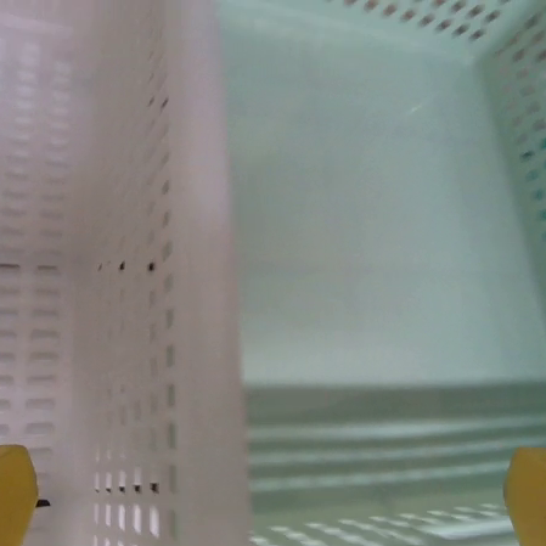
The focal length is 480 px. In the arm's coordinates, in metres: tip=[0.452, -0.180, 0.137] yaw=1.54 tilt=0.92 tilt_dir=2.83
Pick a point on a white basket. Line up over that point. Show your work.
White basket: at (56, 291)
Spot straight below the gripper: (237, 475)
Gap right in the picture ≈ -0.055 m
Gap up in the picture ≈ 0.078 m
Picture right, in the arm's axes = (cos(yaw), sin(yaw)) = (cos(1.54), sin(1.54)) = (0.031, 1.000)
Picture up, in the arm's axes = (-sin(yaw), cos(yaw)) = (-1.000, 0.031)
Move = gap right × picture right + gap up × picture up = -0.055 × (0.031, 1.000) + 0.078 × (-1.000, 0.031) = (-0.080, -0.053) m
Goal = tip + move = (0.452, -0.180) + (-0.080, -0.053) = (0.372, -0.233) m
Distance to move = √((-0.080)² + (-0.053)²) = 0.096 m
Lined up to begin with (within 0.02 m)? 0.096 ≥ 0.02, so no
